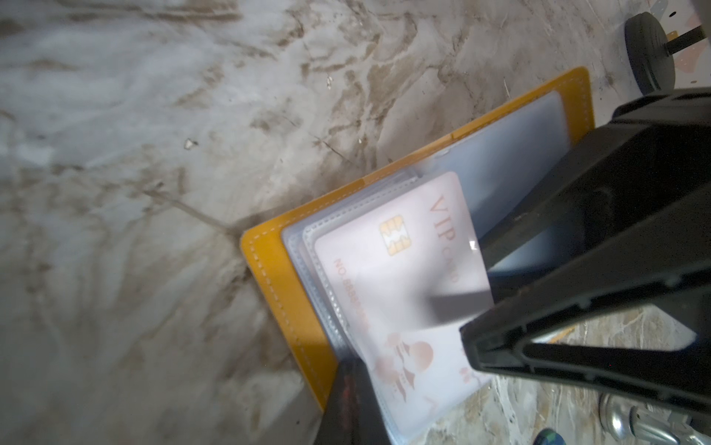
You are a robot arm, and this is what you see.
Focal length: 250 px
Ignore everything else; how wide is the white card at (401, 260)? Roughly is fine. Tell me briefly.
I'd put it at 5 centimetres.
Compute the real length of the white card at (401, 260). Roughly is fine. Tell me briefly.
My estimate is 8 centimetres.
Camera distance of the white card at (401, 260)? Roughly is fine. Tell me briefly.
Close to 9 centimetres.
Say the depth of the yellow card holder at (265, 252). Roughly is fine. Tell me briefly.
Around 9 centimetres.
